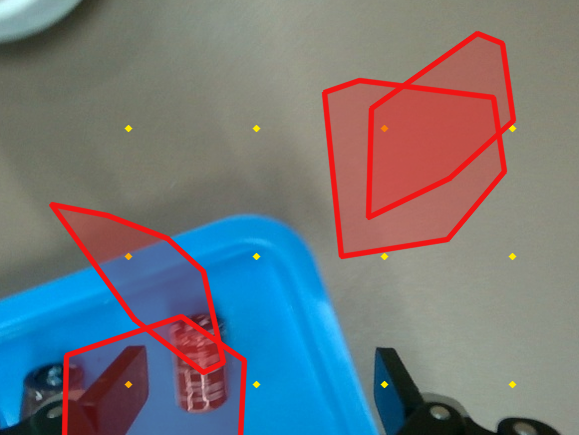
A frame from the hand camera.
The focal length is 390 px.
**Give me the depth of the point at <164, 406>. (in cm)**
23.2 cm

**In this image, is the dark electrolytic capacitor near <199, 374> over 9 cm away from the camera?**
Yes

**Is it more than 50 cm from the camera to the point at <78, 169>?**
No

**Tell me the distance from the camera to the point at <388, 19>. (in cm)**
20.8 cm

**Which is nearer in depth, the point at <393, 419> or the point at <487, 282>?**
The point at <393, 419>

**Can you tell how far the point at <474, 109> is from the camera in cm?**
21.4 cm

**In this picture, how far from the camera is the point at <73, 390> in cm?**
20.8 cm

